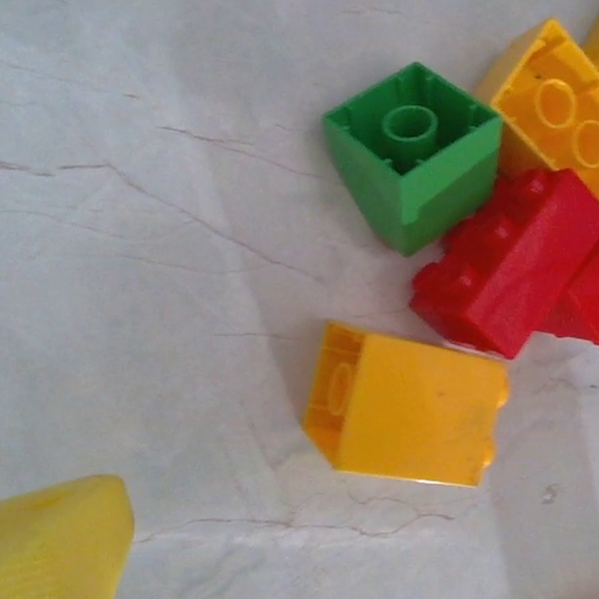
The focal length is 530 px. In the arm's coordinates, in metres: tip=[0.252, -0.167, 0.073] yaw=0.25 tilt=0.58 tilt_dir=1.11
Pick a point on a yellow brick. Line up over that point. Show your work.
Yellow brick: pixel (405, 407)
Spot straight below the gripper: (321, 454)
Error right in the picture ≈ 0.017 m
Error up in the picture ≈ 0.010 m
Picture right, in the arm's axes = (cos(yaw), sin(yaw)) = (cos(0.25), sin(0.25)) = (0.969, 0.247)
Picture up, in the arm's axes = (-sin(yaw), cos(yaw)) = (-0.247, 0.969)
Move = error right * picture right + error up * picture up = 0.017 * (0.969, 0.247) + 0.010 * (-0.247, 0.969) = (0.014, 0.014) m
New position = tip + move = (0.252, -0.167) + (0.014, 0.014) = (0.266, -0.153) m
Distance to move = sqrt(0.014^2 + 0.014^2) = 0.01980 m
Lined up before moving (within 0.02 m)? 0.01980 < 0.02, so yes
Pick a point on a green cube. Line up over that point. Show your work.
Green cube: pixel (412, 152)
Spot straight below the gripper: (321, 454)
Error right in the picture ≈ 0.024 m
Error up in the picture ≈ 0.070 m
Picture right, in the arm's axes = (cos(yaw), sin(yaw)) = (cos(0.25), sin(0.25)) = (0.969, 0.247)
Picture up, in the arm's axes = (-sin(yaw), cos(yaw)) = (-0.247, 0.969)
Move = error right * picture right + error up * picture up = 0.024 * (0.969, 0.247) + 0.070 * (-0.247, 0.969) = (0.006, 0.074) m
New position = tip + move = (0.252, -0.167) + (0.006, 0.074) = (0.258, -0.093) m
Distance to move = sqrt(0.006^2 + 0.074^2) = 0.074 m
Lined up before moving (within 0.02 m)? 0.074 >= 0.02, so no
